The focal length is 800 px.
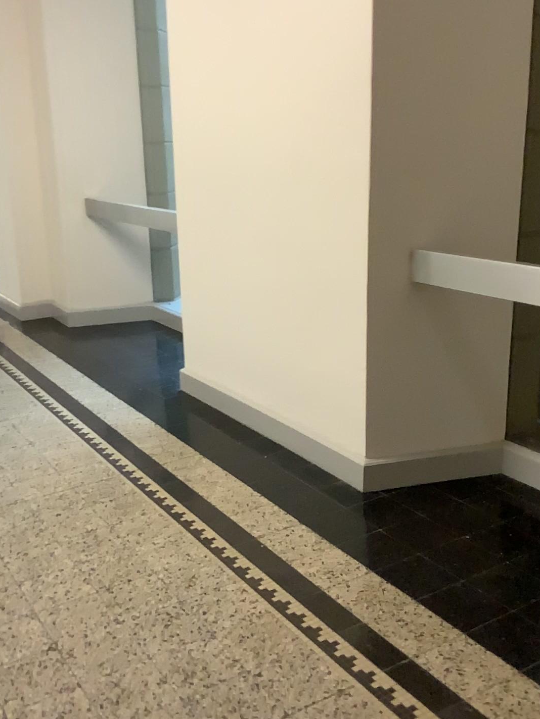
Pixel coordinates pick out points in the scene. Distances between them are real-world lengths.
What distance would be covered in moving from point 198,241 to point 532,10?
1.86 meters

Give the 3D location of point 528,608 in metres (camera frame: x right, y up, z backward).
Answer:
(0.76, -0.74, -2.42)

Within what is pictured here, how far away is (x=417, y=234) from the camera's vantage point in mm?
3039

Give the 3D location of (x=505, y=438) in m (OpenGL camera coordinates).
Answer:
(0.98, -0.33, -3.40)

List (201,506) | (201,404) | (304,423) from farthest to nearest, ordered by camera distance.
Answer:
(201,404) → (304,423) → (201,506)

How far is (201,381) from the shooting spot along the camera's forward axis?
4296 millimetres

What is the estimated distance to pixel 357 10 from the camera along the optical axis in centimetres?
281

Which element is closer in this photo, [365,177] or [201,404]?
[365,177]

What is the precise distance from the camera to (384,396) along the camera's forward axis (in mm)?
3167

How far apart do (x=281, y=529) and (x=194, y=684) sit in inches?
34.5

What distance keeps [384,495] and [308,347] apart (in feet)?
2.26

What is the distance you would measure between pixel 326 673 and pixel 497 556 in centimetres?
84

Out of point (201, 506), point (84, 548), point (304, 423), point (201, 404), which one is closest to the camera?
point (84, 548)

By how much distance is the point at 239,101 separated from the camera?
3.55m

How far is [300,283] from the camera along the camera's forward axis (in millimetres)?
3389

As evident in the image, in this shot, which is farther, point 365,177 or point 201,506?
point 201,506

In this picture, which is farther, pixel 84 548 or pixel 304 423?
pixel 304 423

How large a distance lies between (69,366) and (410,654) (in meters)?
3.20

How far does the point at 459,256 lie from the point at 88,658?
5.93 feet

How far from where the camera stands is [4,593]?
8.38 ft

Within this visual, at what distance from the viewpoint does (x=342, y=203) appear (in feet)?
10.0

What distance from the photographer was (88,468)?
3492mm

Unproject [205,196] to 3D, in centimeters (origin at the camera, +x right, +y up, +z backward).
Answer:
(-32, 81, -395)
